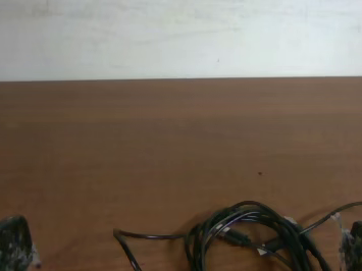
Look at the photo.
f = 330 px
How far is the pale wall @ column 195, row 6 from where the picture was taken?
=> 57 cm.
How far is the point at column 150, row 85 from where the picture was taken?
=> 60 cm.
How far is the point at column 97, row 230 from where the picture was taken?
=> 32 cm.
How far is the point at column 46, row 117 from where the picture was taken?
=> 49 cm.
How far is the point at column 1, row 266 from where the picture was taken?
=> 8 cm.
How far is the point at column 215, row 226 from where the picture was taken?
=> 30 cm.
